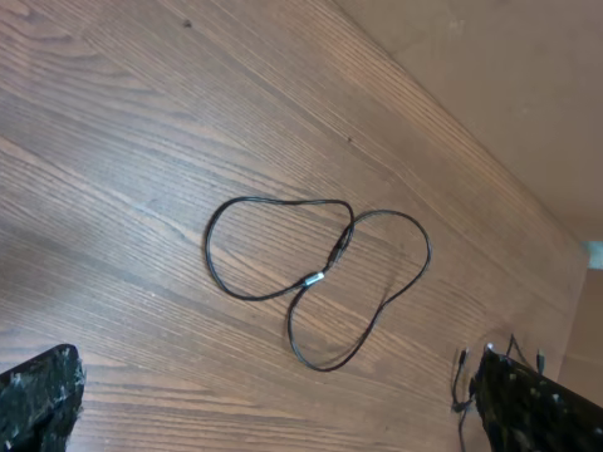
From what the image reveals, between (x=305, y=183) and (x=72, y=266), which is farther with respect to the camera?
(x=305, y=183)

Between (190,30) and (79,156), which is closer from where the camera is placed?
(79,156)

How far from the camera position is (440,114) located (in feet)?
2.28

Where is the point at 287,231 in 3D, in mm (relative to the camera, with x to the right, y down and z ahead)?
(-20, 7, 542)

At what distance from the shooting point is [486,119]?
69.0 cm

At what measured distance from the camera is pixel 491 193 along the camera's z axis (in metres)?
0.78

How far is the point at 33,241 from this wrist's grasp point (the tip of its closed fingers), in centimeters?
39.1

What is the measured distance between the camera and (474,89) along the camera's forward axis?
0.64 m

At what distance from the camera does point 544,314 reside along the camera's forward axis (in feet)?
2.92

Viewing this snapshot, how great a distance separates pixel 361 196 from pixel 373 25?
0.810 feet

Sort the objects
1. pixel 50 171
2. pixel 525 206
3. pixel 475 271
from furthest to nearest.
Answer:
pixel 525 206 > pixel 475 271 > pixel 50 171

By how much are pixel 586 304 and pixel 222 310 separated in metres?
0.88

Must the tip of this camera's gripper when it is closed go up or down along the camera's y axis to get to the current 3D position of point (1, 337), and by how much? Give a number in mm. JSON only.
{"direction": "down", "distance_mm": 72}

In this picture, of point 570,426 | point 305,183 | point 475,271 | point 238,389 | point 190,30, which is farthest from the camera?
point 475,271

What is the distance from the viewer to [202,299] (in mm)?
482

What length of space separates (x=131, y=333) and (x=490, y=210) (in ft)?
2.15

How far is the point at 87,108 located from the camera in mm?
410

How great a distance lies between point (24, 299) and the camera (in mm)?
385

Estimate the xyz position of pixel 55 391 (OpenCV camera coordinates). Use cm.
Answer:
(-5.0, 3.4, 8.1)

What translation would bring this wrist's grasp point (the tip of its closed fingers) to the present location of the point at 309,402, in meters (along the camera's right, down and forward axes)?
(0.016, 0.213, 0.474)

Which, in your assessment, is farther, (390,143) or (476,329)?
(476,329)

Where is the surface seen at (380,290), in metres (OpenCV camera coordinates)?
(0.120, 0.099, 0.633)

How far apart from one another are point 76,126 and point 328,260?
0.35 meters

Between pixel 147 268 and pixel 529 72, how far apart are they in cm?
55.9

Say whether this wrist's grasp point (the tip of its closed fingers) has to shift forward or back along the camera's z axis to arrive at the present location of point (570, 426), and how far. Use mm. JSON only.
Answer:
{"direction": "back", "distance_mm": 27}

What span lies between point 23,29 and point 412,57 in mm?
503

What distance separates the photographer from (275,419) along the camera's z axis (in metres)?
0.54
